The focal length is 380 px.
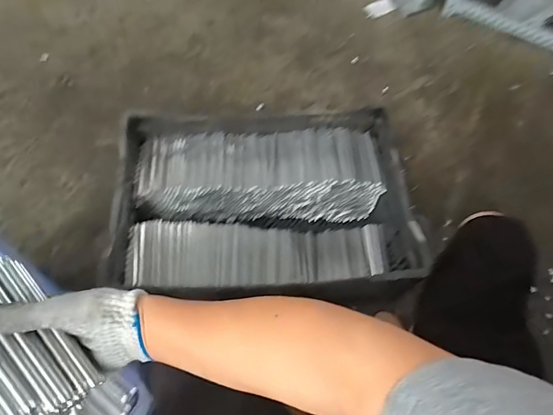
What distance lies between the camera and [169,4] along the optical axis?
53.31 inches

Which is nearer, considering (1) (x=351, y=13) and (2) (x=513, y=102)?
(2) (x=513, y=102)

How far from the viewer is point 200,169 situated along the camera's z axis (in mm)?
838

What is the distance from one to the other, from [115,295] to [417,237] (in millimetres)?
565

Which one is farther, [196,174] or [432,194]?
[432,194]

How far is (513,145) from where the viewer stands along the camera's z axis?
1.067 meters

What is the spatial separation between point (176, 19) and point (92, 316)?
1276 mm

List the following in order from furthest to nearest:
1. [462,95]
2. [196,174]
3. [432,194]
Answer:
[462,95], [432,194], [196,174]

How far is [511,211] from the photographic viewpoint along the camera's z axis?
44.09 inches

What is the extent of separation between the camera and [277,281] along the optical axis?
0.794 metres

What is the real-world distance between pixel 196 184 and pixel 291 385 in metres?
0.615

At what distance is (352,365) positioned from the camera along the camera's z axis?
0.787 feet

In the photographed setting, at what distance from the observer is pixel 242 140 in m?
0.889

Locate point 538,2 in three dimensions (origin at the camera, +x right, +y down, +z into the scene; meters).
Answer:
(0.886, -0.695, 1.308)

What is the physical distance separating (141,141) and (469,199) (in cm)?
96.7

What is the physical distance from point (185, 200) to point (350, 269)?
401 millimetres

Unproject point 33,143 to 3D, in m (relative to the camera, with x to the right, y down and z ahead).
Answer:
(-0.701, -0.183, 1.061)

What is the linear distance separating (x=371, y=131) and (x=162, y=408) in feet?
2.425

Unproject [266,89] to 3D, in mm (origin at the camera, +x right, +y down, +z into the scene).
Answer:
(-33, -375, 1198)

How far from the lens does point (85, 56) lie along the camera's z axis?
1.239 m

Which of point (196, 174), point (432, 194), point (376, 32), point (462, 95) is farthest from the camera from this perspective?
point (376, 32)

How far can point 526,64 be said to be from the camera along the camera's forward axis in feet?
4.092
